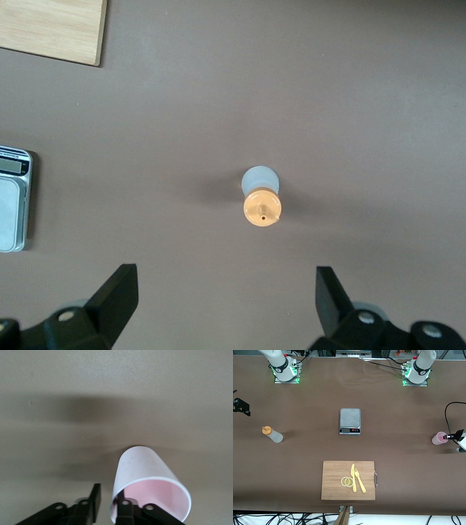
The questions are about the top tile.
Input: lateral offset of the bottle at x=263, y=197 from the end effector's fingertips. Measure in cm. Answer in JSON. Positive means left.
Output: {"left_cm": -3.2}
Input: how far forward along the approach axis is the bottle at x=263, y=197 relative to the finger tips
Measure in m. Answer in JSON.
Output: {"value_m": 0.259}
